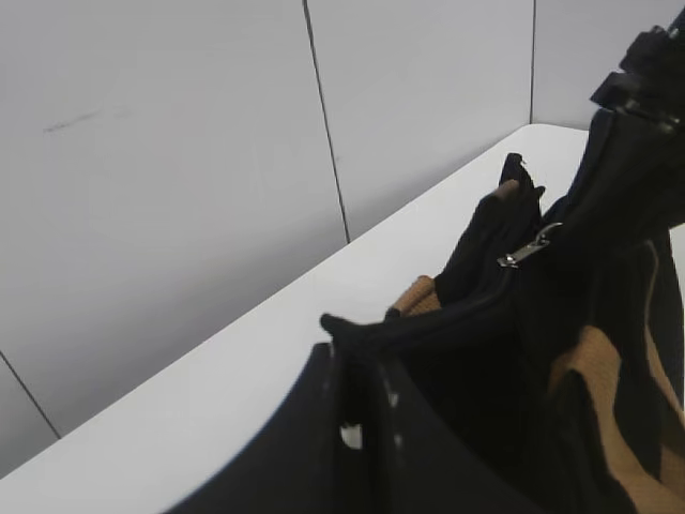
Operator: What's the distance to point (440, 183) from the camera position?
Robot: roughly 673 mm
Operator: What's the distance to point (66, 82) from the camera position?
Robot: roughly 418 mm
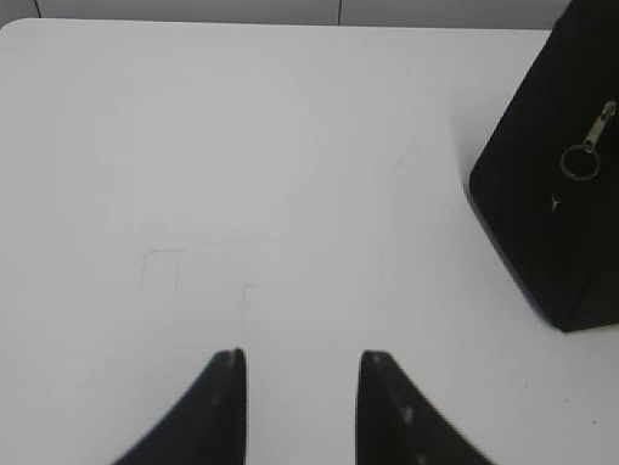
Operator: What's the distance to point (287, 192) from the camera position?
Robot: roughly 521 mm
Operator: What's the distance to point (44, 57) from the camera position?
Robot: roughly 652 mm
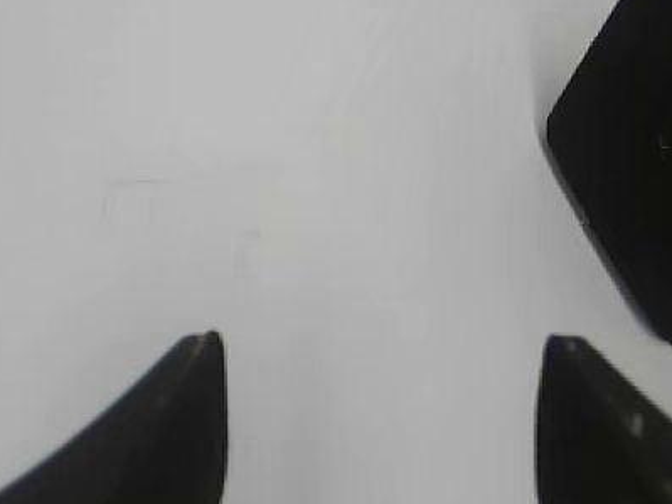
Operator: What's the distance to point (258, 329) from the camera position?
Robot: roughly 418 mm
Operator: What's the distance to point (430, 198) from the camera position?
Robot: roughly 474 mm
